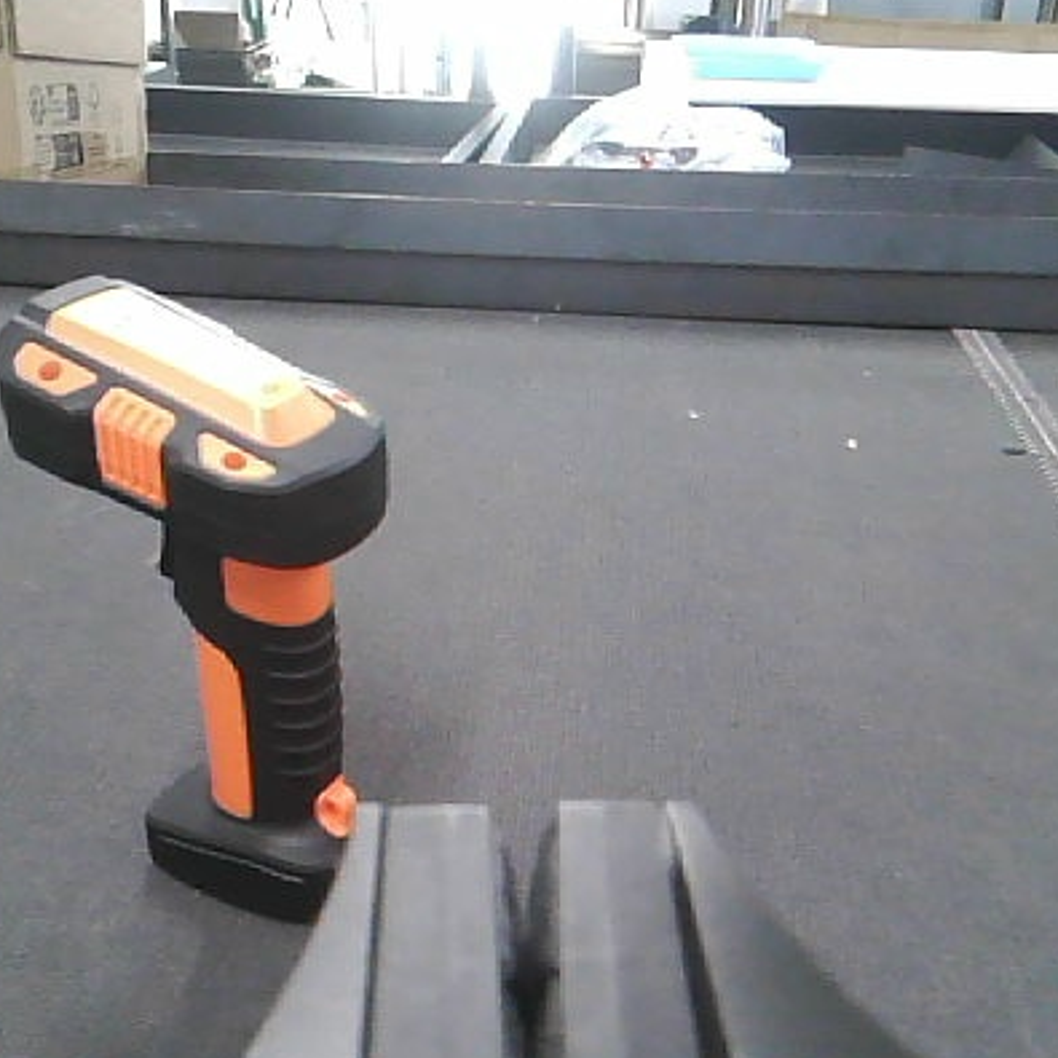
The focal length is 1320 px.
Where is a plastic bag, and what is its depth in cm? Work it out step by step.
Location: (644, 127)
Edges: (568, 124), (784, 133)
Size in the image = sqrt((784 - 568)^2 + (133 - 124)^2) = 216 px
Real size: about 27.1 cm
Depth = focal length * real size / size in the image = 1320 * 27.1 / 216 = 165.6 cm
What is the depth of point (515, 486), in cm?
69.9
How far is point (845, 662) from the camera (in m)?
0.555
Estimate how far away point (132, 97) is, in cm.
113.4
